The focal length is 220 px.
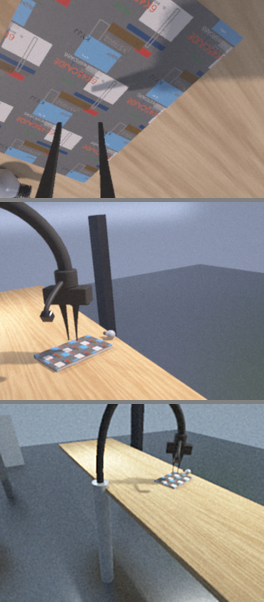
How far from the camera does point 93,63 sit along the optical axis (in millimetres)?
150

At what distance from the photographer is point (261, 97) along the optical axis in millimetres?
213

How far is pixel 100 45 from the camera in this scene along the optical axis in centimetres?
14.2

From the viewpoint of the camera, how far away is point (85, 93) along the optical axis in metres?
0.166

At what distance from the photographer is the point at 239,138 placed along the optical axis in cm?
24.5

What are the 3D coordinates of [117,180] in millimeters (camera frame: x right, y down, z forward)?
(-19, 90, 264)

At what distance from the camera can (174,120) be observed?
216 millimetres

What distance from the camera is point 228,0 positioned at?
0.493ft

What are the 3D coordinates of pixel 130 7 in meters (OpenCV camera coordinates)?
(-0.001, -0.056, 0.130)

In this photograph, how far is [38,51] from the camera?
0.448 feet

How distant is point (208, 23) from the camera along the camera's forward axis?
0.481 feet
